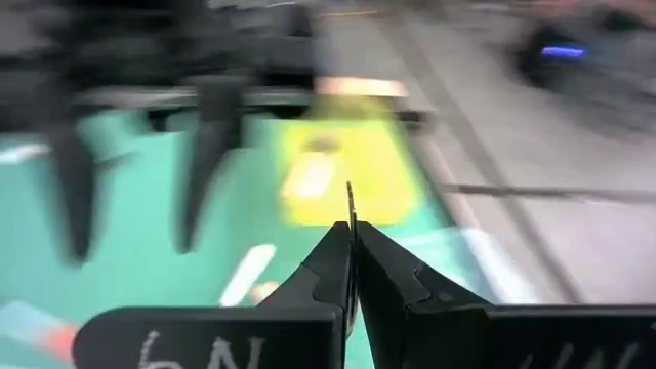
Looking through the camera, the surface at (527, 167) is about 214.0 cm away.
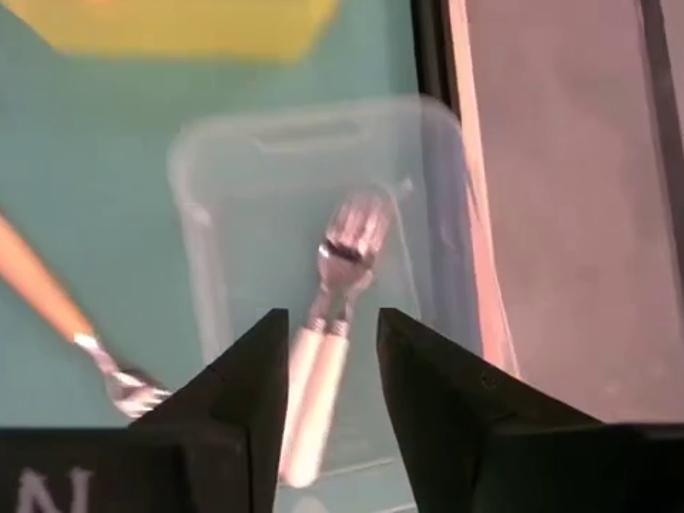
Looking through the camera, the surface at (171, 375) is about 25.9 cm away.
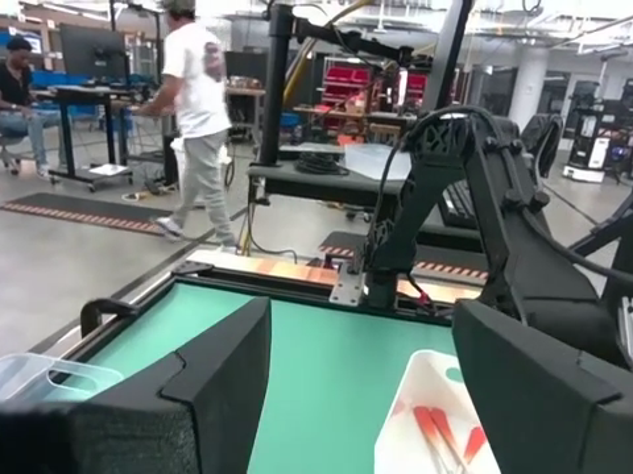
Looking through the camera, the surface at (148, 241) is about 315.4 cm away.
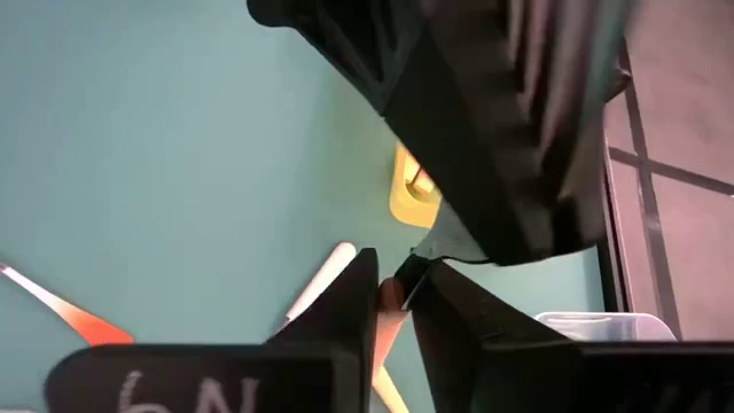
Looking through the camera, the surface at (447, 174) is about 6.3 cm away.
